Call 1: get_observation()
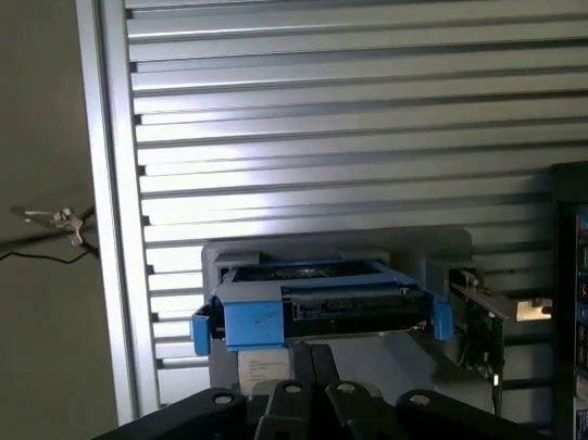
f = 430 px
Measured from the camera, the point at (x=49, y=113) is one thousand one hundred ninety-one millimetres away.
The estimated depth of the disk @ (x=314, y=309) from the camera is one hundred ninety-four millimetres.
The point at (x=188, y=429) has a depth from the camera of eighty-eight millimetres.
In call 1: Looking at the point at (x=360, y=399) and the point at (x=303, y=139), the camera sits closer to the point at (x=360, y=399).
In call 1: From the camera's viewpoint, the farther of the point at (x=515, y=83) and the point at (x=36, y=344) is the point at (x=36, y=344).
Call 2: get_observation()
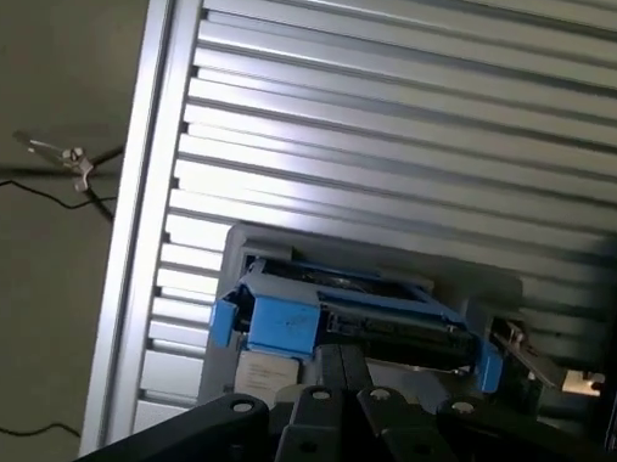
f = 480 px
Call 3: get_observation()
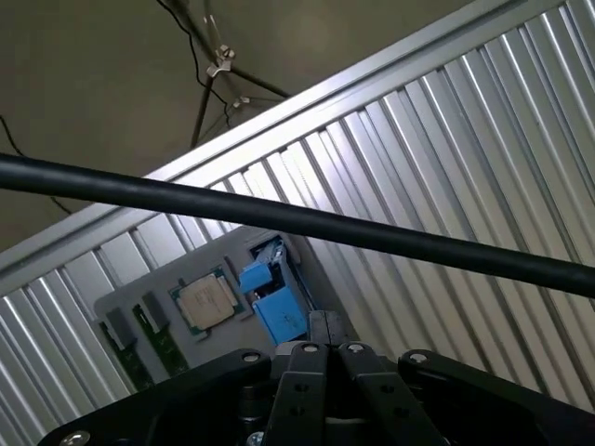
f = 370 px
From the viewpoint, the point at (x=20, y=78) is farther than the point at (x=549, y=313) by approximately eight hundred twenty-nine millimetres.
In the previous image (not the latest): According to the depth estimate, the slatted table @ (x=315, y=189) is three hundred forty-seven millimetres from the camera.
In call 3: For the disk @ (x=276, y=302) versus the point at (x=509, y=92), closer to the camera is the disk @ (x=276, y=302).
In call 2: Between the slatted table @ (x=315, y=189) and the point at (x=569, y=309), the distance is two hundred eleven millimetres.
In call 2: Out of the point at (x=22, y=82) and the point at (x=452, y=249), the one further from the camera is the point at (x=22, y=82).
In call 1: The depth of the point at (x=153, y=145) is three hundred forty-one millimetres.
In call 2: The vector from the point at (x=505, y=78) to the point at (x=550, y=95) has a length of thirty-five millimetres.
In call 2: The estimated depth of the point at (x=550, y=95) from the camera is three hundred forty-five millimetres.
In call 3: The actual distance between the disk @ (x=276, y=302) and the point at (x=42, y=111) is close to one thousand three hundred sixty-three millimetres.
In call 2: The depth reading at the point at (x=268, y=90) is three hundred forty-one millimetres.
